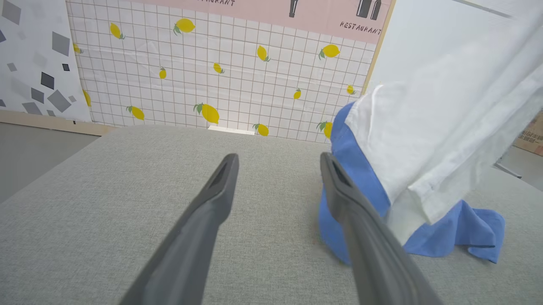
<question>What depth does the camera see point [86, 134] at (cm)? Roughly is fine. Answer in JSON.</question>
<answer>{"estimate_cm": 100}</answer>
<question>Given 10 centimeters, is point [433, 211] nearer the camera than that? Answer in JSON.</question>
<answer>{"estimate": false}</answer>
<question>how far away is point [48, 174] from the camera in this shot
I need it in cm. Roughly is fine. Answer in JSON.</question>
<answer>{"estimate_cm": 29}</answer>
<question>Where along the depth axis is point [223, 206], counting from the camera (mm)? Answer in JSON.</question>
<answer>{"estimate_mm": 83}</answer>
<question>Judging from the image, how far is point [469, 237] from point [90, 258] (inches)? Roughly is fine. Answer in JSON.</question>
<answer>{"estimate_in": 17}</answer>
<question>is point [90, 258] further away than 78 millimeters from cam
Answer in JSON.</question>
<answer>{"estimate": true}</answer>
